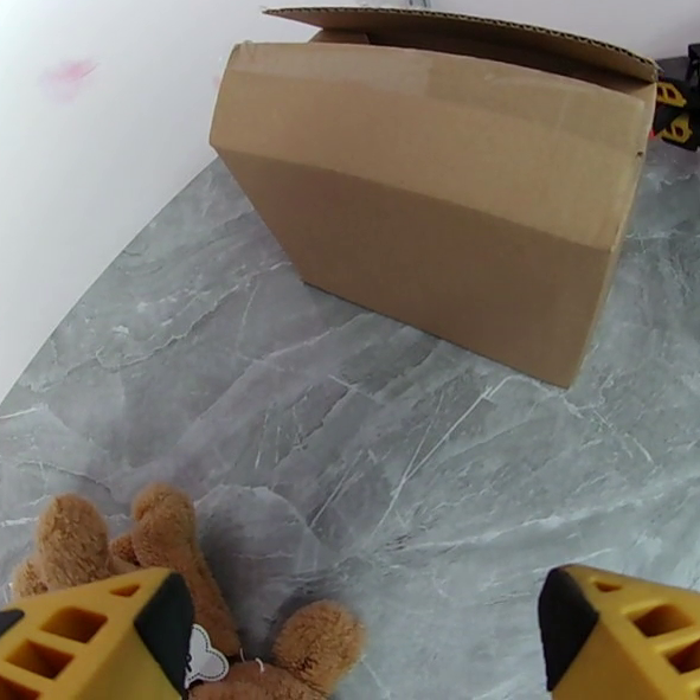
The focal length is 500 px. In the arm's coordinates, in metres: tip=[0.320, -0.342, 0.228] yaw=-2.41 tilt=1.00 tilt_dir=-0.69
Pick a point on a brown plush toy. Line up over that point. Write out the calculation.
Brown plush toy: at (319, 643)
Going straight down, the gripper lands at: (452, 598)
Error right in the picture ≈ -0.077 m
Error up in the picture ≈ -0.029 m
Picture right, in the arm's axes = (cos(yaw), sin(yaw)) = (cos(-2.41), sin(-2.41)) = (-0.744, -0.668)
Picture up, in the arm's axes = (-sin(yaw), cos(yaw)) = (0.668, -0.744)
Move = error right × picture right + error up × picture up = -0.077 × (-0.744, -0.668) + (-0.029) × (0.668, -0.744) = (0.038, 0.073) m
Target = tip + move = (0.320, -0.342) + (0.038, 0.073) = (0.358, -0.269) m
Distance to move = √(0.038² + 0.073²) = 0.082 m
Lined up before moving (within 0.02 m)? 0.082 ≥ 0.02, so no
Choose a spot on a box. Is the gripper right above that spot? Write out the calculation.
Box: at (441, 166)
Going straight down, the gripper lands at: (452, 598)
Error right in the picture ≈ 0.020 m (measured parallel to the ground, though from here the point appears left of the landing spot)
Error up in the picture ≈ 0.167 m
Picture right, in the arm's axes = (cos(yaw), sin(yaw)) = (cos(-2.41), sin(-2.41)) = (-0.744, -0.668)
Picture up, in the arm's axes = (-sin(yaw), cos(yaw)) = (0.668, -0.744)
Move = error right × picture right + error up × picture up = 0.020 × (-0.744, -0.668) + 0.167 × (0.668, -0.744) = (0.097, -0.138) m
Target = tip + move = (0.320, -0.342) + (0.097, -0.138) = (0.417, -0.480) m
Distance to move = √(0.097² + (-0.138)²) = 0.169 m
Lined up (within 0.02 m)? 0.169 ≥ 0.02, so no
